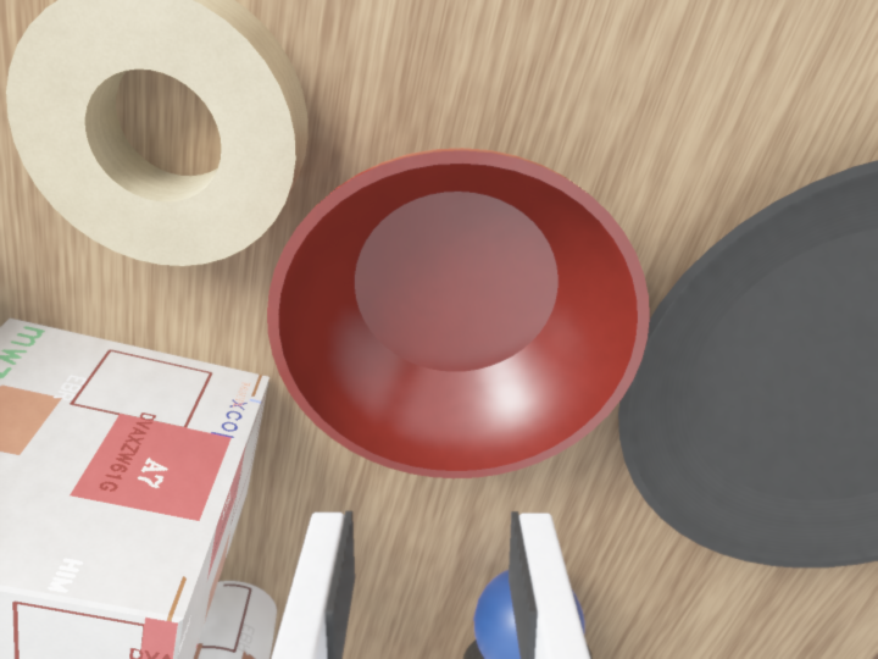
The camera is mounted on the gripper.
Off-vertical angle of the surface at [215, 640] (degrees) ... 1°
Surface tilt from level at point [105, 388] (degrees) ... 90°
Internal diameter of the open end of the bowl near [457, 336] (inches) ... 3.7 inches
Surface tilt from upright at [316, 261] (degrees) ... 35°
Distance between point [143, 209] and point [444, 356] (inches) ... 3.7 inches
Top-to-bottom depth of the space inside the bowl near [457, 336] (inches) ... 1.1 inches
